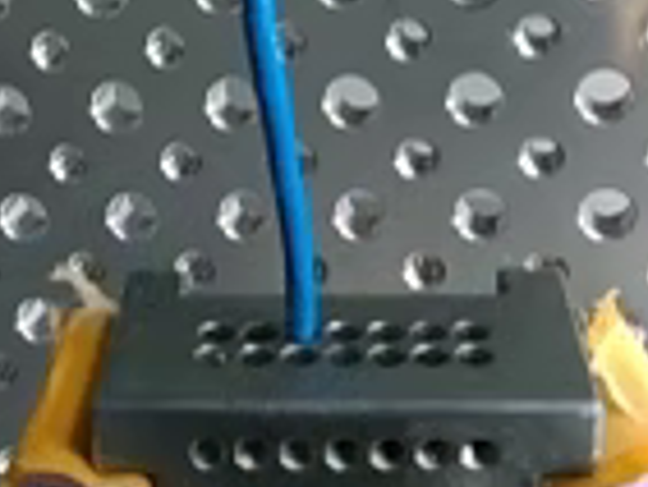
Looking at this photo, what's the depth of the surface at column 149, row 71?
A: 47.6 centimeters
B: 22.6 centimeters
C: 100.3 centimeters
B
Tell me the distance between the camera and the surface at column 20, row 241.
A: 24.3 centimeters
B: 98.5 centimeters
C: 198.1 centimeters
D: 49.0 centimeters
A
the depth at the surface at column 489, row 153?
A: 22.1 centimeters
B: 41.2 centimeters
A
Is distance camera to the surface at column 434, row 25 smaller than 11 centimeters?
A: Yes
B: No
B
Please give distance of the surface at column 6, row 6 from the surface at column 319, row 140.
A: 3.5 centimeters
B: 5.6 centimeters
B
